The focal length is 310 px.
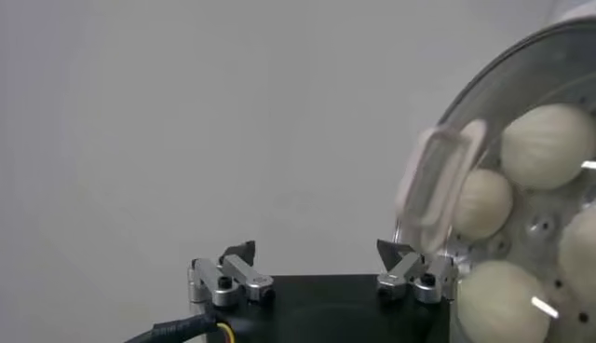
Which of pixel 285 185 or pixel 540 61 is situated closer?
pixel 540 61

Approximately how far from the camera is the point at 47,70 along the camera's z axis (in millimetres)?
575

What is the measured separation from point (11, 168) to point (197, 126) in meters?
0.370

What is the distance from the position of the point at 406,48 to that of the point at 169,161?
50.6 cm

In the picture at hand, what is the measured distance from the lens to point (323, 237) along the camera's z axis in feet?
2.054

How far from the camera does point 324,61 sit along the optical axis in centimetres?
58.4

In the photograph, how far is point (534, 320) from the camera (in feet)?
0.785

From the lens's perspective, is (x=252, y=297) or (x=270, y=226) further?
(x=270, y=226)

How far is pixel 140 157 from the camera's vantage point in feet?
1.974

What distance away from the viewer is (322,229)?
2.047 feet

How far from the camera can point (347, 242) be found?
62.8cm

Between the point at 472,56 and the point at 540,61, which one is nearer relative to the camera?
the point at 540,61

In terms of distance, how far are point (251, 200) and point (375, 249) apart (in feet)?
0.889

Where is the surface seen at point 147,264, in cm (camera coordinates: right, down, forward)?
(-31.0, 18.0, 62.9)

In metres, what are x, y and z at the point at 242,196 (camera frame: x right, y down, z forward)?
(-0.111, 0.039, 0.614)

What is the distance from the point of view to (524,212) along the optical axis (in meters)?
0.302

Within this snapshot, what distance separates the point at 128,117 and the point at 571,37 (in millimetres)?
651
